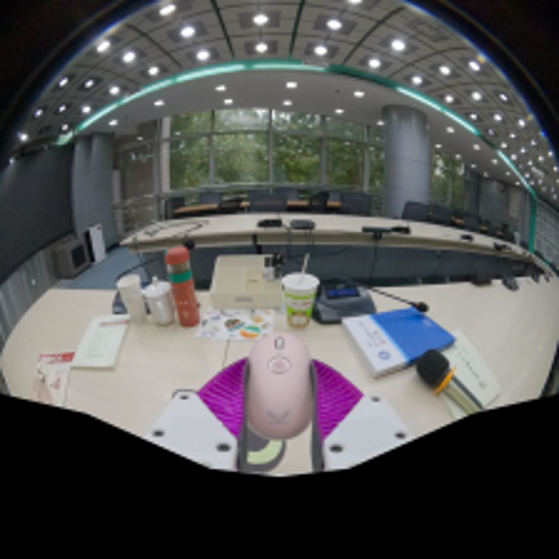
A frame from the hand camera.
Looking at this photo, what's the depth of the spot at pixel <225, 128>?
The camera is 159.9in from the spot at pixel <225, 128>.

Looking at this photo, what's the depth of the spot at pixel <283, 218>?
The camera is 83.8in from the spot at pixel <283, 218>.

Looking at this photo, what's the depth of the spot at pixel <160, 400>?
The camera is 13.4in from the spot at pixel <160, 400>.

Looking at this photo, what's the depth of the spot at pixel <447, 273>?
The camera is 90.5in from the spot at pixel <447, 273>.

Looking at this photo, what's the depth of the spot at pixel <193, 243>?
The camera is 23.8in from the spot at pixel <193, 243>.

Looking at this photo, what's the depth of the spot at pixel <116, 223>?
The camera is 161.2in from the spot at pixel <116, 223>.

